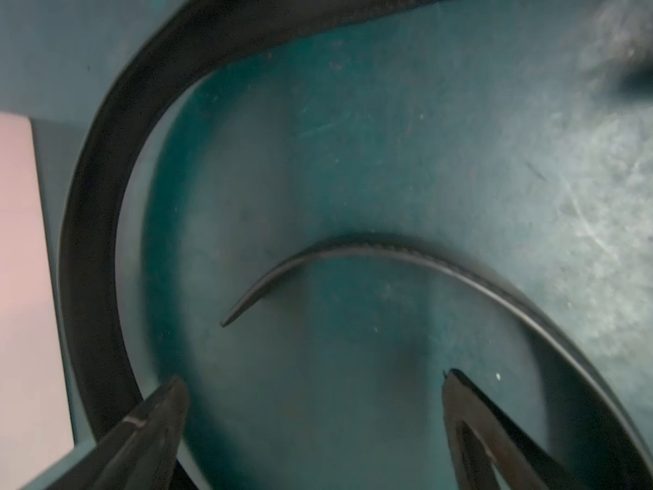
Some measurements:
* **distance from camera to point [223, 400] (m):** 0.168
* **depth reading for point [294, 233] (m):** 0.134
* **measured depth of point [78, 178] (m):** 0.127
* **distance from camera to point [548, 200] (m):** 0.102
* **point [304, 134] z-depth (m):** 0.125
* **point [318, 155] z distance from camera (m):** 0.124
